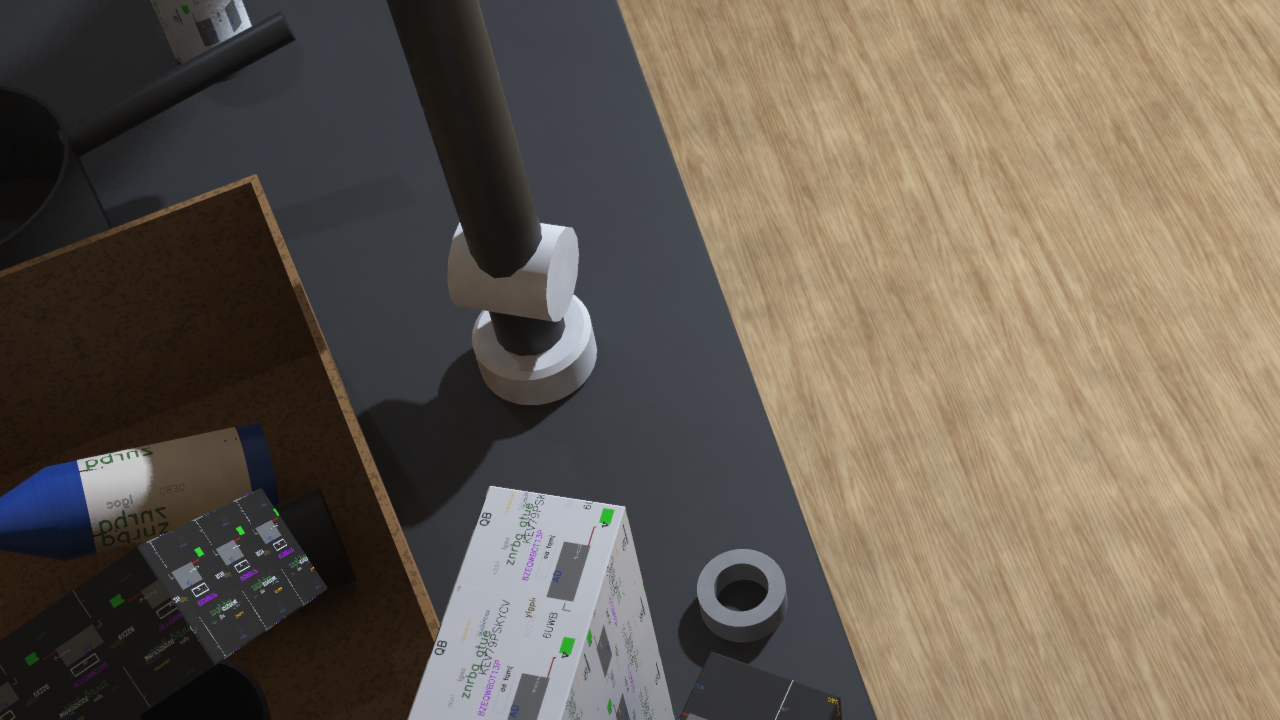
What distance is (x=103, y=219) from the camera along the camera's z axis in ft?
4.387

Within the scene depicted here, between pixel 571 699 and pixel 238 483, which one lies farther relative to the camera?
pixel 238 483

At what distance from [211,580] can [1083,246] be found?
1.359m

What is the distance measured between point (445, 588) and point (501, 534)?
13.36 inches

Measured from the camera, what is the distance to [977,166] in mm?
2122

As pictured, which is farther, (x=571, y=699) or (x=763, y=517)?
(x=763, y=517)

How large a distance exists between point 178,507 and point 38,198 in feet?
1.225

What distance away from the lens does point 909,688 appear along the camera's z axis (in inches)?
68.96

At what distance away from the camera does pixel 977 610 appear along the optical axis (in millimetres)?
1791

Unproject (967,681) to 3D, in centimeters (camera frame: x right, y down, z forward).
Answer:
(30.2, 29.6, 174.9)

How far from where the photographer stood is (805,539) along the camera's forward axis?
1.138 m

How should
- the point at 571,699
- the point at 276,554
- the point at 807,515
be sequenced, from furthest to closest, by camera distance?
the point at 807,515
the point at 276,554
the point at 571,699

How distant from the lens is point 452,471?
3.931 ft

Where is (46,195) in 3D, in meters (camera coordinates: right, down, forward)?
(-0.433, -0.120, 1.383)

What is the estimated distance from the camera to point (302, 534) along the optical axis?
1109 mm

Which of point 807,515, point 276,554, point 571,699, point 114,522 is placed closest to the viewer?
point 571,699

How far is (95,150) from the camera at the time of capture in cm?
141.1

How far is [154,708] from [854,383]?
3.466 ft

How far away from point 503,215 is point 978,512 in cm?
89.6

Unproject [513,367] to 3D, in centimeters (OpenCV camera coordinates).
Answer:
(-8.0, 0.5, 119.8)

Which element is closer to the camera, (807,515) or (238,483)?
(238,483)

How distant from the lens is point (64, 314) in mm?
1153

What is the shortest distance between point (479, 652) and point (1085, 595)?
1.118m
